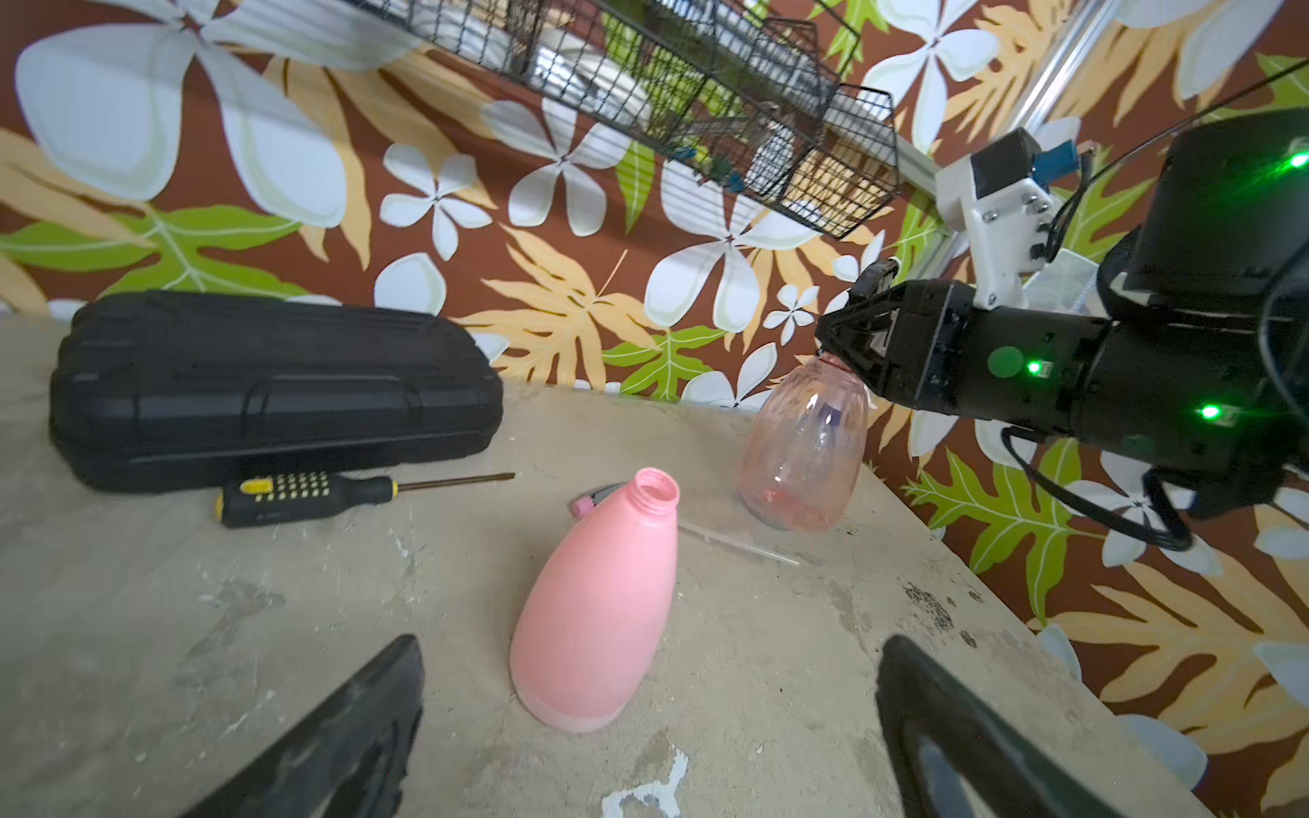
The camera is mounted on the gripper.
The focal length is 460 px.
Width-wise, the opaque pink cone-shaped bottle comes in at 0.07 m.
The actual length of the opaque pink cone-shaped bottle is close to 0.15 m.
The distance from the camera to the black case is 0.26 m.
